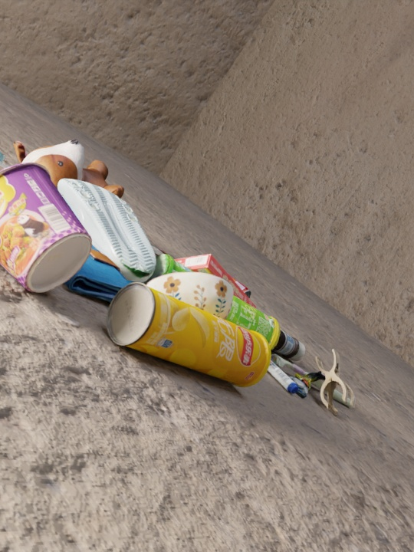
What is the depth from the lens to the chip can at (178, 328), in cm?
79.8
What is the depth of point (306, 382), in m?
1.097
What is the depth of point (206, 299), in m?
0.991
